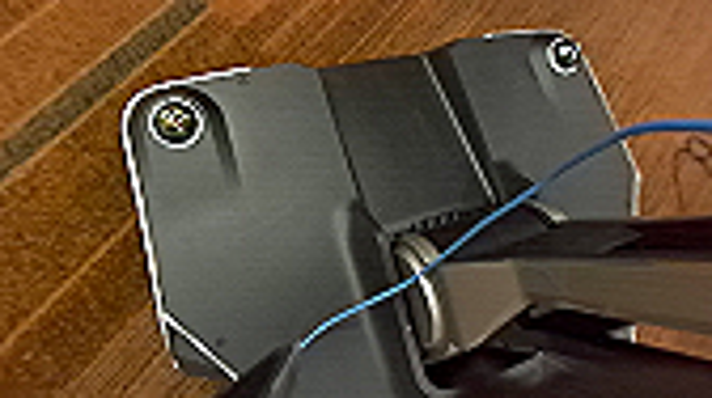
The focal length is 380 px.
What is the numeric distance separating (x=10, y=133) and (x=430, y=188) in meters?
0.662

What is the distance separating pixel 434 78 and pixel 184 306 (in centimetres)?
42.8

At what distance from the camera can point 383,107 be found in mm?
510

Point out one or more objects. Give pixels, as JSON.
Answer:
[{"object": "thin blue cable", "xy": [506, 209]}]

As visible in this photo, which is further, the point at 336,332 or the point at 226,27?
the point at 226,27

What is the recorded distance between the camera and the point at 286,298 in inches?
15.53

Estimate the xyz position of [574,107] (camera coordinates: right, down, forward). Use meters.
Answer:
(0.323, -0.135, 0.566)

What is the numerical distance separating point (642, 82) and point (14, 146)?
1.359 meters

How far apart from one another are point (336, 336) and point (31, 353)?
1.717 feet

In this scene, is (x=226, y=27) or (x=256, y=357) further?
(x=226, y=27)

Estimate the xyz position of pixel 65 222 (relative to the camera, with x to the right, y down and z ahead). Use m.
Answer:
(-0.471, 0.038, 0.624)

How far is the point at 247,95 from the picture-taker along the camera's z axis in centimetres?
42.6

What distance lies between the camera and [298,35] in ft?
2.592

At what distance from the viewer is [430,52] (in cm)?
55.0

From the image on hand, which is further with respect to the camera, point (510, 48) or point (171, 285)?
point (510, 48)

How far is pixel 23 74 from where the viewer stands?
0.616 meters

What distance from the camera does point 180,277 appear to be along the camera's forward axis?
0.382 metres

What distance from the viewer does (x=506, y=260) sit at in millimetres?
283
